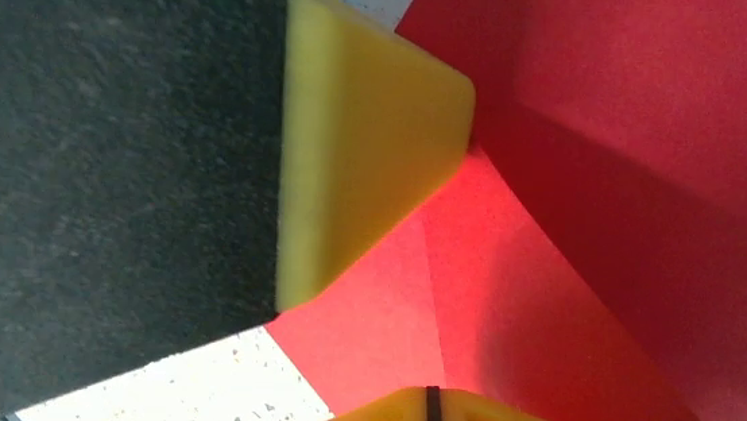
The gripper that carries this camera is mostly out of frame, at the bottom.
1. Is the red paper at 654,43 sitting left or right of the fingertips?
I'd say right.
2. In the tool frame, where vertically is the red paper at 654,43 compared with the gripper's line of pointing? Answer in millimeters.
Estimate: 60 mm up.
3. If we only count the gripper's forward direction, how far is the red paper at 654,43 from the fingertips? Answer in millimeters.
Something like 22 mm.
